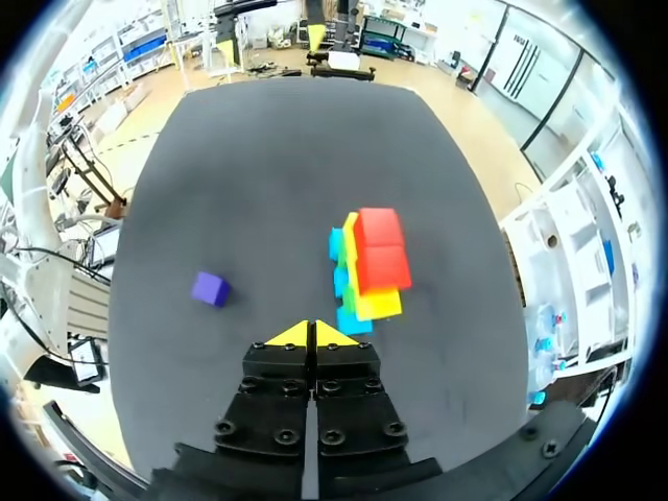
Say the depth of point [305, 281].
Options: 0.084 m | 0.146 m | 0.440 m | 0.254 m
0.254 m
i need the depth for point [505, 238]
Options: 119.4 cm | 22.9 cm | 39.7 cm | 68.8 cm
119.4 cm
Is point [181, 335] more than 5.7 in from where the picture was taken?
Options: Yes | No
Yes
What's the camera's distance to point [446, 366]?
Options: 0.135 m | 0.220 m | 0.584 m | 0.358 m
0.220 m
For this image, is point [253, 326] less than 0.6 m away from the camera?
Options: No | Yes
Yes
